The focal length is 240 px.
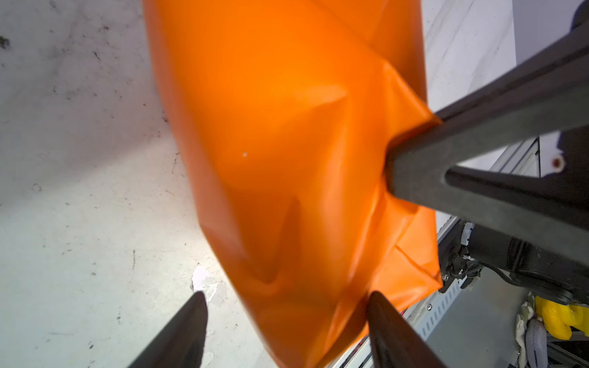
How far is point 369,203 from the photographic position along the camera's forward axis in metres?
0.078

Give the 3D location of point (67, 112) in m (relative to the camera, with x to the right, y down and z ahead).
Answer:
(-0.133, -0.039, 0.135)

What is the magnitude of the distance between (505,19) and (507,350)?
2.224 feet

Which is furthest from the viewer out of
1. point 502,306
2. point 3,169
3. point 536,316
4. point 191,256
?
point 536,316

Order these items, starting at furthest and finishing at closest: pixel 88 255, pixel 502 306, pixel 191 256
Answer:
1. pixel 502 306
2. pixel 191 256
3. pixel 88 255

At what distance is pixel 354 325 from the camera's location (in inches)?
3.66

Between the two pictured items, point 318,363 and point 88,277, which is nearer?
point 318,363

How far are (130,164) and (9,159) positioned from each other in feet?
0.183

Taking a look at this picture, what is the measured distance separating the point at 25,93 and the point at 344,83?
0.173 meters

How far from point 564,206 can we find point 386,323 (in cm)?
6.2

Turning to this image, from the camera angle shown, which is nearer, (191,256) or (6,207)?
(6,207)

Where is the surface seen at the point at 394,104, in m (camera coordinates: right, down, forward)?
(0.028, -0.021, 0.068)

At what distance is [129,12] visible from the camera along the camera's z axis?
14.1 centimetres

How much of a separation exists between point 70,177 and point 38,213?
0.079ft

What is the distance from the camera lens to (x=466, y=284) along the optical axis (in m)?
0.429

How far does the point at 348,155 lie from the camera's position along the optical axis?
0.228 feet

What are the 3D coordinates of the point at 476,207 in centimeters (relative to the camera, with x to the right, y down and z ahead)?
(5.4, 0.6, 7.3)

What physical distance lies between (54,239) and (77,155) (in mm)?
49

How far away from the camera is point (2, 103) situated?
121 millimetres

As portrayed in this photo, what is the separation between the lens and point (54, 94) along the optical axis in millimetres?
131

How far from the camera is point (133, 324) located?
172 millimetres

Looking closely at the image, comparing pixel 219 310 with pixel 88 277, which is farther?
pixel 219 310

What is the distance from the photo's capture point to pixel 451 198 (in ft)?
0.242
